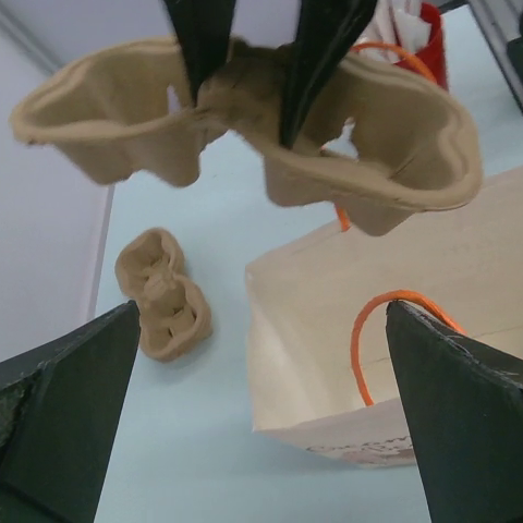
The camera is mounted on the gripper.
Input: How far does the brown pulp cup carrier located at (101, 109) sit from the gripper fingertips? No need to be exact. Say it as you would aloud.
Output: one hundred fifty-six millimetres
